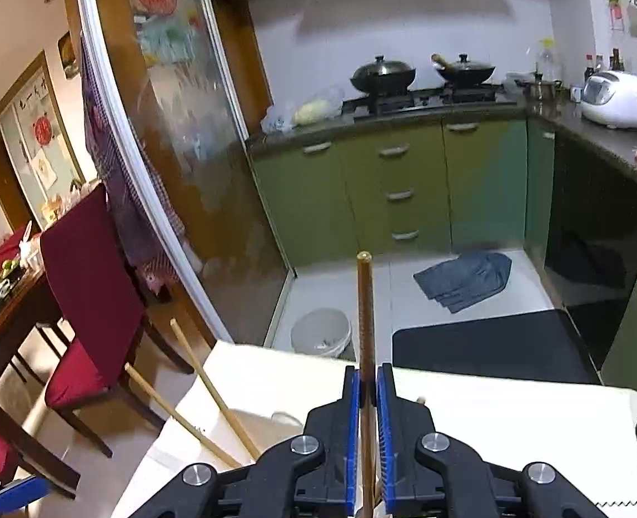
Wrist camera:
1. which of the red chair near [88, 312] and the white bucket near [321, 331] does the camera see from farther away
white bucket
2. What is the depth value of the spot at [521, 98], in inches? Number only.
53.0
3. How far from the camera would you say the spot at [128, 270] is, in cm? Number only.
137.8
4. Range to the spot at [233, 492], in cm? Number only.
6.9
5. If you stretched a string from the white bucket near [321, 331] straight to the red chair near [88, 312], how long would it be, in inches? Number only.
35.5
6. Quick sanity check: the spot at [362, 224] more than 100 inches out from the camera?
nope
